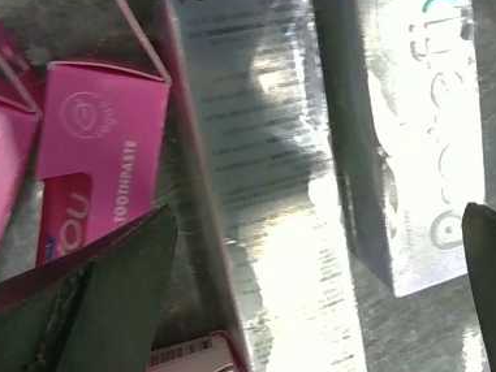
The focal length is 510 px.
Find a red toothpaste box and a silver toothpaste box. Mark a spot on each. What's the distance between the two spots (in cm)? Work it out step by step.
Red toothpaste box: at (103, 104), depth ≈ 14.4 cm
Silver toothpaste box: at (242, 50), depth ≈ 15.4 cm
Difference in the image plane ≈ 4.2 cm
Depth difference = 15.4 - 14.4 = 1.0 cm
Straight-line distance = √(difference in the image plane² + depth difference²) = √(4.2² + 1.0²) = 4.3 cm
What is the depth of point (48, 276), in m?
0.093
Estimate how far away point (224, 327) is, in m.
0.211
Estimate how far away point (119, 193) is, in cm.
15.1
